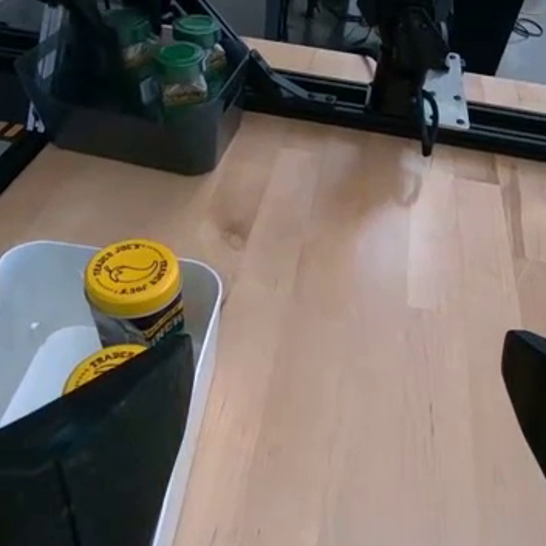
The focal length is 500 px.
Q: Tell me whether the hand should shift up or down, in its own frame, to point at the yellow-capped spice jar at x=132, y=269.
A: down
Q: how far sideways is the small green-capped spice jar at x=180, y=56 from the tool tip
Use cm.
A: left: 10.8 cm
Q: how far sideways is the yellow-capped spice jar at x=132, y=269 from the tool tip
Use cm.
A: left: 9.4 cm
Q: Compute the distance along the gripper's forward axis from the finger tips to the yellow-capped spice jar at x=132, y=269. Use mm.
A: 150 mm
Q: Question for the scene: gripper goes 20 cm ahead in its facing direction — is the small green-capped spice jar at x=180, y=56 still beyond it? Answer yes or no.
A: yes
